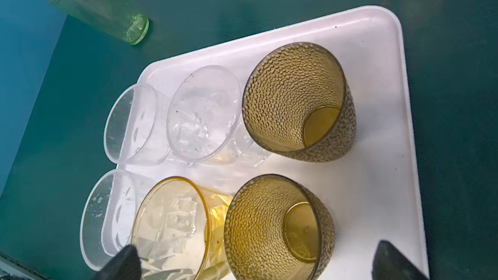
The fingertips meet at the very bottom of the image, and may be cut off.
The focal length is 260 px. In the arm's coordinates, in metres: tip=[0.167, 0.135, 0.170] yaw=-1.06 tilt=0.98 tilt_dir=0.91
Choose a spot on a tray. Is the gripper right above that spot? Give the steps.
Tray: pixel (365, 186)
Going straight down, the gripper lands at: (320, 253)
Error right in the image ≈ 0.023 m
Error up in the image ≈ 0.047 m
Image right, in the arm's axes = (cos(yaw), sin(yaw)) = (cos(-1.06), sin(-1.06)) = (0.489, -0.872)
Image up, in the arm's axes = (-sin(yaw), cos(yaw)) = (0.872, 0.489)
Move = error right × image right + error up × image up = 0.023 × (0.489, -0.872) + 0.047 × (0.872, 0.489) = (0.052, 0.003) m
Target = tip + move = (0.167, 0.135) + (0.052, 0.003) = (0.219, 0.138) m
Length of the move = √(0.052² + 0.003²) = 0.052 m
Lined up (within 0.02 m)? 0.052 ≥ 0.02, so no
